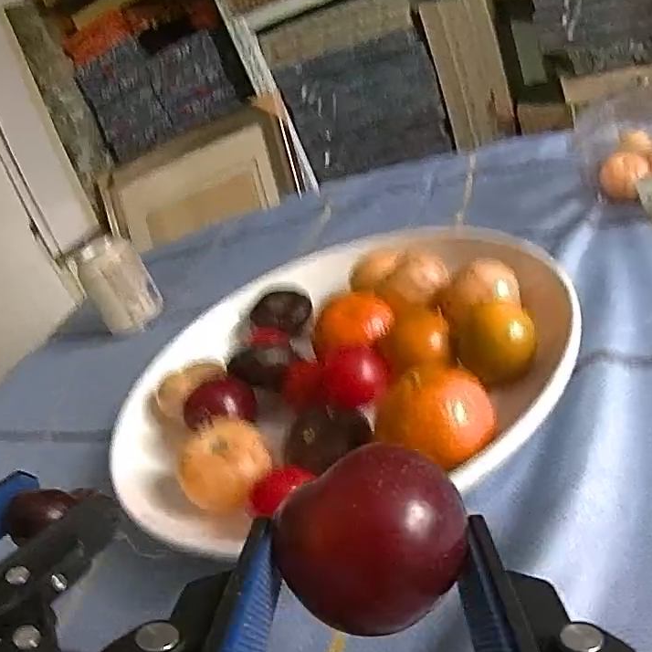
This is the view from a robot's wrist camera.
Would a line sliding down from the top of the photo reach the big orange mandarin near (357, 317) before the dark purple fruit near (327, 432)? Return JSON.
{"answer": "yes"}
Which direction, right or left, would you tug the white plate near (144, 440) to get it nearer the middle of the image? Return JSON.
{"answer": "right"}
